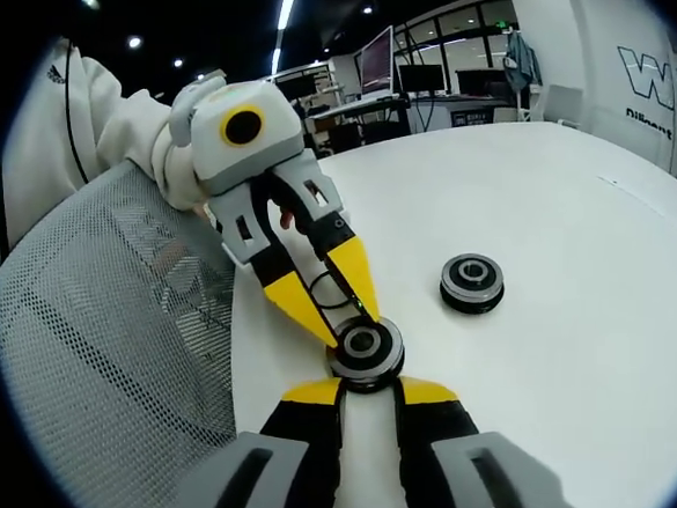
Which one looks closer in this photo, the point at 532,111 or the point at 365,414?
the point at 365,414

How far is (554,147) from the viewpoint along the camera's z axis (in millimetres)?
356

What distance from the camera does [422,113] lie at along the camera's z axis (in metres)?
1.816

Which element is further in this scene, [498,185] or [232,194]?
[498,185]

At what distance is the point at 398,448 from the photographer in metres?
0.085

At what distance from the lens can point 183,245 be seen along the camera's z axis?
23.0 cm

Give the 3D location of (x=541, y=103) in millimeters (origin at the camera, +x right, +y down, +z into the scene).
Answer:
(1781, -1417, 1318)

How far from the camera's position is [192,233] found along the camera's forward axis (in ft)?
0.823

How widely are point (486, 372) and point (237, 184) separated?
18.9cm

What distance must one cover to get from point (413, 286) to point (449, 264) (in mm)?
31

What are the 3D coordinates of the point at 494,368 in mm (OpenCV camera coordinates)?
(82, 61, 100)

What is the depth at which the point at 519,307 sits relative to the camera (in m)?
0.123

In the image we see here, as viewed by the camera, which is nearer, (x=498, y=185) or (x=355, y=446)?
(x=355, y=446)

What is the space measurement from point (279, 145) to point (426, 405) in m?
0.154

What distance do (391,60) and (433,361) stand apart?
2.469ft

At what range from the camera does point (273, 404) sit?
0.121 m

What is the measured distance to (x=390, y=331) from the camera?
0.121 metres
